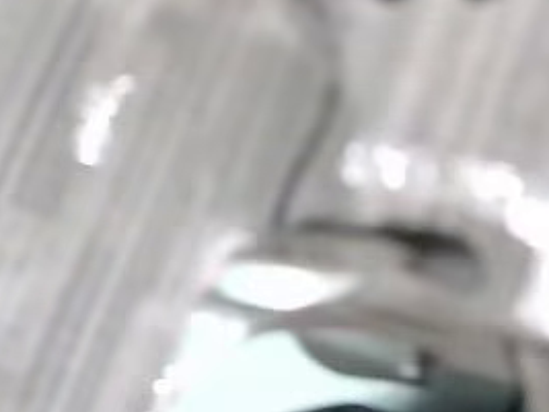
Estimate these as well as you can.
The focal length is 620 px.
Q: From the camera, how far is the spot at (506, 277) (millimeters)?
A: 584 mm
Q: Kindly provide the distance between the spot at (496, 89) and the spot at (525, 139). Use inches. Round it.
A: 2 in
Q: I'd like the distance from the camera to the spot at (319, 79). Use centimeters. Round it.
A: 61 cm
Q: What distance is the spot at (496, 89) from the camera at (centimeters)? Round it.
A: 58 cm
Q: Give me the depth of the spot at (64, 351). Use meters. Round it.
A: 0.66 m
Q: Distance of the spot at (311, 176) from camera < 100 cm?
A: Yes
